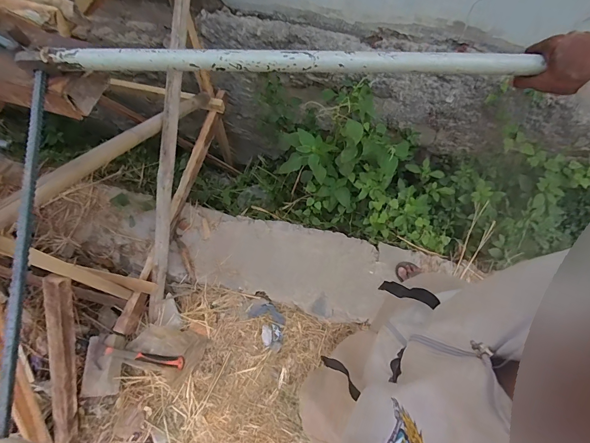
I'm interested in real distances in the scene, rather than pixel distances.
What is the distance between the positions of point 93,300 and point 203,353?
512mm

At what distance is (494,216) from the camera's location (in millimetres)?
1631

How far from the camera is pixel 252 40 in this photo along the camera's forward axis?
1.489 metres

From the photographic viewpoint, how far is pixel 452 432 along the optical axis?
0.200m

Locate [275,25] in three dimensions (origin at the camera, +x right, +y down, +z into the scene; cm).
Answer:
(-8.6, -87.4, 146.0)

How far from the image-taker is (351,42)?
146.1 centimetres

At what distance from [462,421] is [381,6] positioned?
1.503 meters

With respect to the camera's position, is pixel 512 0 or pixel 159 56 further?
pixel 512 0

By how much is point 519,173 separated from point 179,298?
1773 mm

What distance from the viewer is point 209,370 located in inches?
52.74

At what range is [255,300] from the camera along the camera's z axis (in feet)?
4.669

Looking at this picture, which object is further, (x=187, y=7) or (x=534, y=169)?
(x=534, y=169)

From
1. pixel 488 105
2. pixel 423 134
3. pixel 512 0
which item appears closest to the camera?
pixel 512 0

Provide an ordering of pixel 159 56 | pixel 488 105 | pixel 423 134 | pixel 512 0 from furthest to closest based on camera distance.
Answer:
pixel 423 134 → pixel 488 105 → pixel 512 0 → pixel 159 56

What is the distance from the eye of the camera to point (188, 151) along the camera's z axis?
7.357 feet

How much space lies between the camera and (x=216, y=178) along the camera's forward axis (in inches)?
94.06

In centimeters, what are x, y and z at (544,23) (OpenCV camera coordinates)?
(92.9, -73.6, 122.0)

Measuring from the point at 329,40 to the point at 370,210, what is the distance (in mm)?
790

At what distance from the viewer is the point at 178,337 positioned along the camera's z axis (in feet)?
4.406

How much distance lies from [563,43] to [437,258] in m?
1.118

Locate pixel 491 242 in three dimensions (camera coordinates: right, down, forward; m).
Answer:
(0.927, 0.100, 1.544)

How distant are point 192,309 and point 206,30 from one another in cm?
126.3
